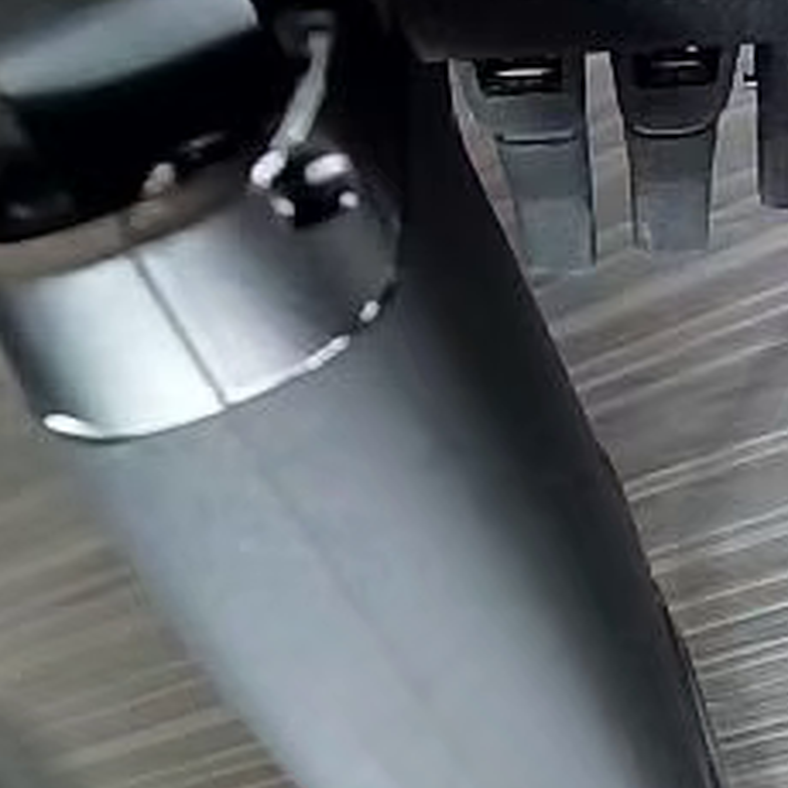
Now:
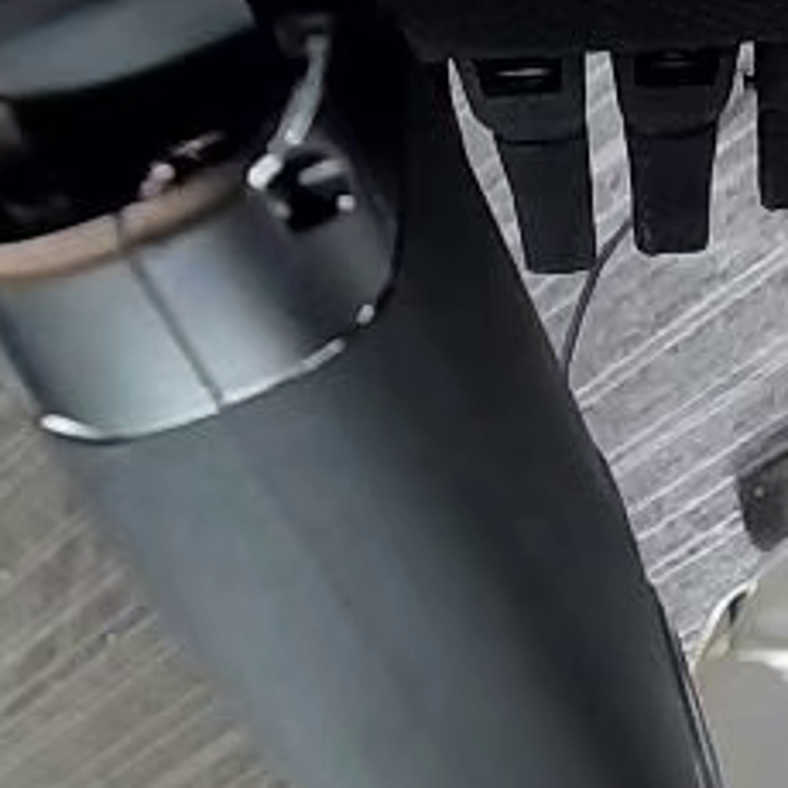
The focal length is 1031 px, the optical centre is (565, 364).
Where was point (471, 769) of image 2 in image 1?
moved
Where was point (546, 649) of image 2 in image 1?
on the gripper
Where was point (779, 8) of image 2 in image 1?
on the gripper
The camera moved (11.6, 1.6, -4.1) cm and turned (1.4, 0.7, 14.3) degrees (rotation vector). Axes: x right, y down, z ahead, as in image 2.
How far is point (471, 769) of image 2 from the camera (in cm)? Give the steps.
Same point in image 1: it moved, so can't triangulate
Depth by eye: about 8.5 cm
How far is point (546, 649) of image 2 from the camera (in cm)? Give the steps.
Same point in image 1: it moves with the camera, so can't triangulate
Depth by eye: about 8.4 cm
